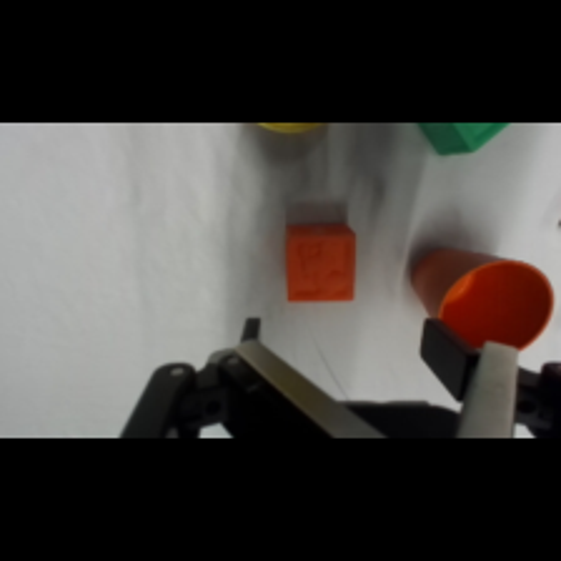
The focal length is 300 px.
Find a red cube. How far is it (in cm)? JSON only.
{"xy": [321, 264], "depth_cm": 24.3}
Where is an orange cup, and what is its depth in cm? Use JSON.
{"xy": [492, 299], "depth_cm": 26.7}
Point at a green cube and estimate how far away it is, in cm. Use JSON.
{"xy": [462, 136], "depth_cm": 21.0}
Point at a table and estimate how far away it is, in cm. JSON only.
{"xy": [126, 251], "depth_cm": 29.8}
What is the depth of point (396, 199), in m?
0.274
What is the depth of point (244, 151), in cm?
26.4
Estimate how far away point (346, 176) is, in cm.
26.9
